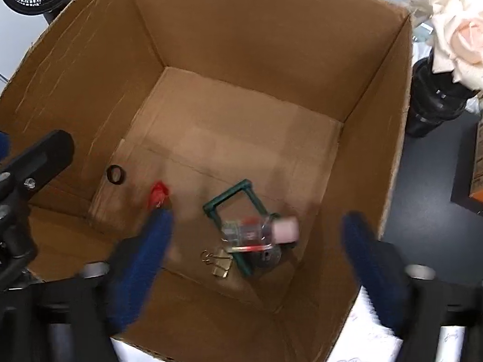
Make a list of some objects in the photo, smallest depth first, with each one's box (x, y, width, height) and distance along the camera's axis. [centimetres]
black vase: [406, 53, 71, 84]; 30.5 cm
gold binder clip: [201, 247, 32, 31]; 31.1 cm
red plastic object: [147, 181, 23, 29]; 33.4 cm

